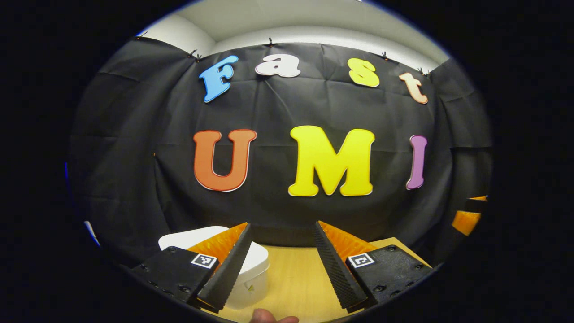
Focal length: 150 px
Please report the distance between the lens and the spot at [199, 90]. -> 594 millimeters
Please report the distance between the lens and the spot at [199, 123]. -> 587 millimeters
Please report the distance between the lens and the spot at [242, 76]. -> 567 millimeters
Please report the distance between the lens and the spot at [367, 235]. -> 522 millimeters
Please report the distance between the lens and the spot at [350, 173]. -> 520 millimeters
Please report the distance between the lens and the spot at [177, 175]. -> 555 millimeters
